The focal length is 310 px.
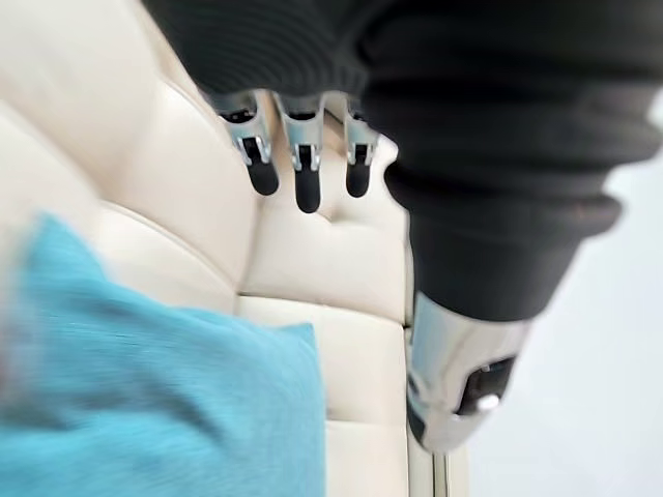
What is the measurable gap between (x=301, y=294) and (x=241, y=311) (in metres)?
0.116

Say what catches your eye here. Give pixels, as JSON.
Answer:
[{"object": "cushion", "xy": [156, 404]}]

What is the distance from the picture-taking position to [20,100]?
0.237m

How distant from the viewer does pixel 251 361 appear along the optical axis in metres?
0.257

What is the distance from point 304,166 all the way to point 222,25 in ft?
0.347

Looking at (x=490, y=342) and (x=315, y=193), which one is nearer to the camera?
(x=490, y=342)

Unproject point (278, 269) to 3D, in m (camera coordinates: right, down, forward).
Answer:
(-0.123, 0.027, 0.619)

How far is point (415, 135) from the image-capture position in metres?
0.055

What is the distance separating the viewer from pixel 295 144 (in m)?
0.157

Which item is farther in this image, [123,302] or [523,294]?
[123,302]

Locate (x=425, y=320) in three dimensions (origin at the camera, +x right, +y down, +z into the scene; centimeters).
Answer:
(2.0, 1.5, 7.5)

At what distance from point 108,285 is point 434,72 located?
0.206 m

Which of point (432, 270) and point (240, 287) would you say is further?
point (240, 287)

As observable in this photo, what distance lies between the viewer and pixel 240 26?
6.5cm

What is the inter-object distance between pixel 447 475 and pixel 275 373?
1.479ft

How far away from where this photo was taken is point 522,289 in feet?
0.204

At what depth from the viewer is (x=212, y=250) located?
511mm

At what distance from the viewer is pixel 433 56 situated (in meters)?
0.047
